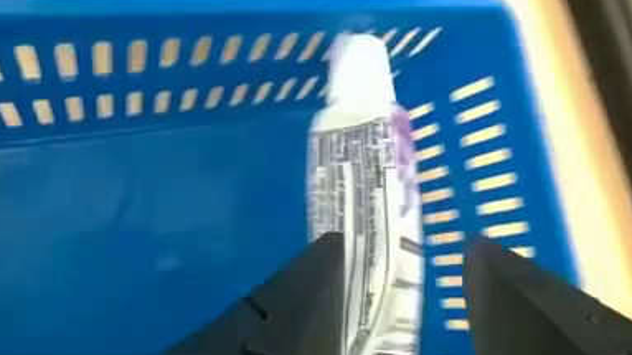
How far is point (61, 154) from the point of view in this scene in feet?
0.48

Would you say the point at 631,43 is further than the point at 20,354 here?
Yes

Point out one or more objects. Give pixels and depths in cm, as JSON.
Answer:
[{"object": "blue bin", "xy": [73, 217], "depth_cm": 14.5}]

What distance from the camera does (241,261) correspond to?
0.16 meters

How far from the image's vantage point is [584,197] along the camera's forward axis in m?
0.21

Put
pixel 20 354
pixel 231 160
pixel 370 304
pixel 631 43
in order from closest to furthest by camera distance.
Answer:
1. pixel 370 304
2. pixel 20 354
3. pixel 231 160
4. pixel 631 43

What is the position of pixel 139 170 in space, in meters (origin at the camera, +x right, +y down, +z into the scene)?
(-0.048, -0.002, 0.152)

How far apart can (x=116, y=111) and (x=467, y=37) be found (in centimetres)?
9.4

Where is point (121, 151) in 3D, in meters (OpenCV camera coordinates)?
(-0.052, -0.007, 0.151)

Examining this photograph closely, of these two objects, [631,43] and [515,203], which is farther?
[631,43]

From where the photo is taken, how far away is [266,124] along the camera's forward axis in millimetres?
166

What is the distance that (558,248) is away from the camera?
0.427ft

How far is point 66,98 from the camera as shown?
0.418 ft

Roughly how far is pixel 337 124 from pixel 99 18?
5.2cm

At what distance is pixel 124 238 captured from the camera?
148 millimetres

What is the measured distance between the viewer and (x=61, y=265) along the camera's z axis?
142 mm

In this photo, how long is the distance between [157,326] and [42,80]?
0.07 m
